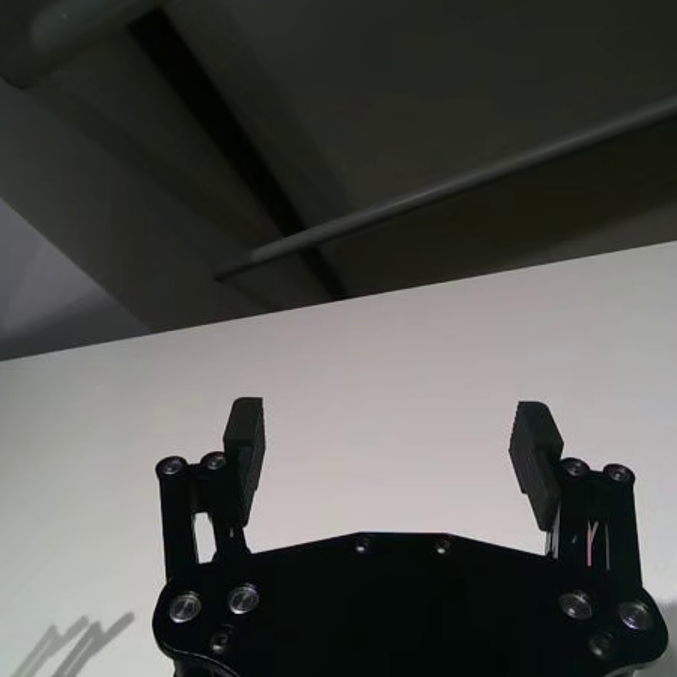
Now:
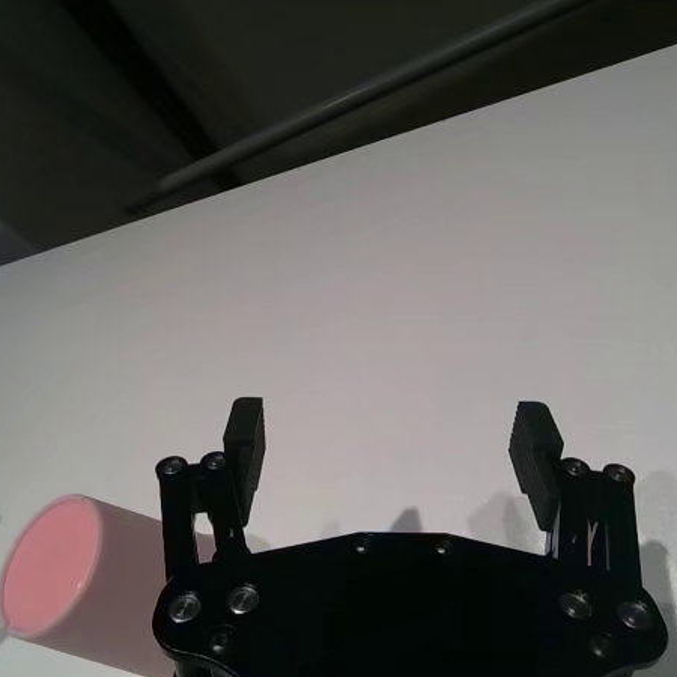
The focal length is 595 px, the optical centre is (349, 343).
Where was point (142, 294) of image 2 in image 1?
[265, 397]
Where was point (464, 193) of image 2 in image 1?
[603, 343]
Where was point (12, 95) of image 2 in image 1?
[124, 172]
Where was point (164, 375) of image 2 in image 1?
[297, 490]
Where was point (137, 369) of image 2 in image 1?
[267, 478]
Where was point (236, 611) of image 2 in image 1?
on the gripper
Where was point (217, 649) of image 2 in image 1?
on the gripper
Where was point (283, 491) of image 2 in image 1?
hidden
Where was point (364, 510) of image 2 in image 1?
hidden
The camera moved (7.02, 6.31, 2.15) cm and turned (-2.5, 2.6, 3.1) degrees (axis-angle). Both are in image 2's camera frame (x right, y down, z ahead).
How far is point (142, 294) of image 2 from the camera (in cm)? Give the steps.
Same point in image 1: (265, 397)
Lens distortion: small
Without the rotation = (265, 397) rotated by (2.5, -2.6, -3.1) degrees = (240, 376)
Disparity in x = 240 − 142 = 98 px
Pixels from centre = 240 − 349 = -109 px
Depth = (focal length × move right − pixels from centre × move ahead) / disparity = (595 × 7.02 − (-109) × 2.15) / 98 = (4176.9 − (-234.35)) / 98 = 4411.25 / 98 = 45.0 cm
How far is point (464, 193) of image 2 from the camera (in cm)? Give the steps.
Same point in image 1: (603, 343)
Lens distortion: small
Without the rotation = (603, 343) rotated by (2.5, -2.6, -3.1) degrees = (571, 304)
Disparity in y = 304 − 193 = 111 px
Pixels from centre = 304 − 343 = -39 px
Depth = (focal length × move down − pixels from centre × move ahead) / disparity = (595 × 6.31 − (-39) × 2.15) / 111 = (3754.45 − (-83.85)) / 111 = 3838.3 / 111 = 34.6 cm
